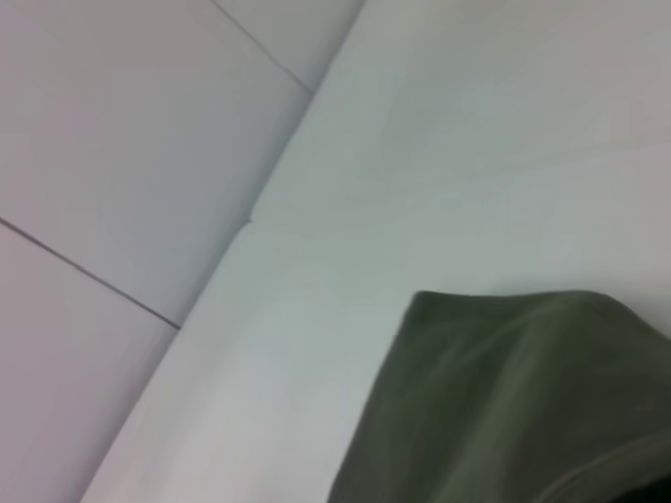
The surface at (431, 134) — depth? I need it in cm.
58.7 cm
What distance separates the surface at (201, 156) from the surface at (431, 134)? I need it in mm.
369 mm
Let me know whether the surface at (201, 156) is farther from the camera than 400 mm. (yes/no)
Yes
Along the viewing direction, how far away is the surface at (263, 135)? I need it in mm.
898 mm
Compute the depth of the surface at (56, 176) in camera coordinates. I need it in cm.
73.3 cm
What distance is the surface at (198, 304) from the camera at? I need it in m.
0.783 m
